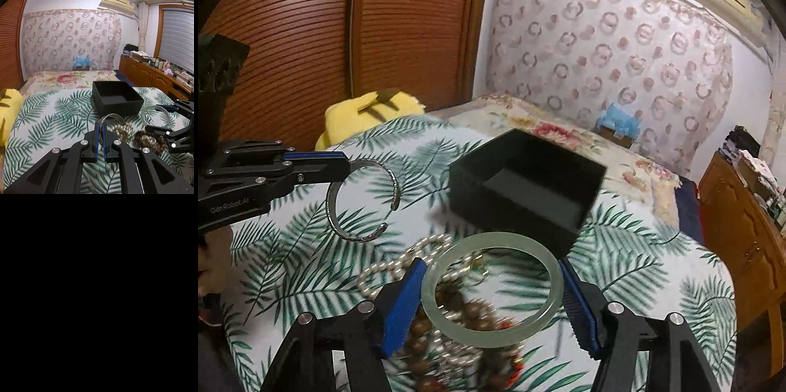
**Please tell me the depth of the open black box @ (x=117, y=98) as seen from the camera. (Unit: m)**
0.338

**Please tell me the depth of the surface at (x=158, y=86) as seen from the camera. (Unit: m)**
1.240

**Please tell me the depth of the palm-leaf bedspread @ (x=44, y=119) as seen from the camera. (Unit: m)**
0.220

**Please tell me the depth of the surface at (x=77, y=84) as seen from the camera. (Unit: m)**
1.023

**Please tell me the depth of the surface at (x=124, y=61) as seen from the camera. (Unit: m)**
2.055

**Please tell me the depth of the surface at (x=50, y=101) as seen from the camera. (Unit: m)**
0.284

